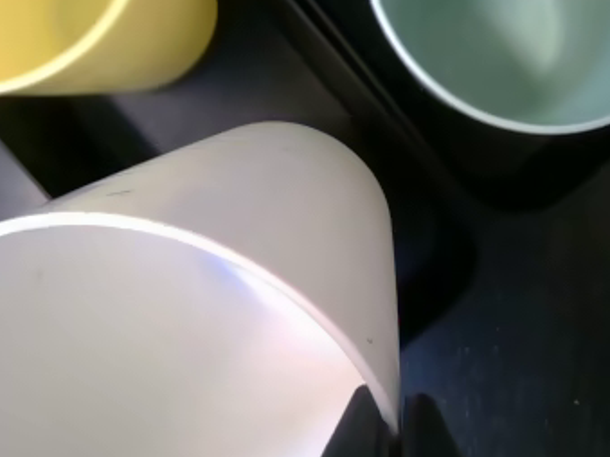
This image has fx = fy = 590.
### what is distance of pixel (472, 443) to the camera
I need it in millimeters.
211 mm

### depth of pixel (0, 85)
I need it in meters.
0.122 m

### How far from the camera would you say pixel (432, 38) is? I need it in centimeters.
19.2 cm

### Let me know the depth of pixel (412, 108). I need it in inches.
7.8 in

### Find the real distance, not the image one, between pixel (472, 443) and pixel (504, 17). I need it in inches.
6.0 in

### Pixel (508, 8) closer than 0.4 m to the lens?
Yes

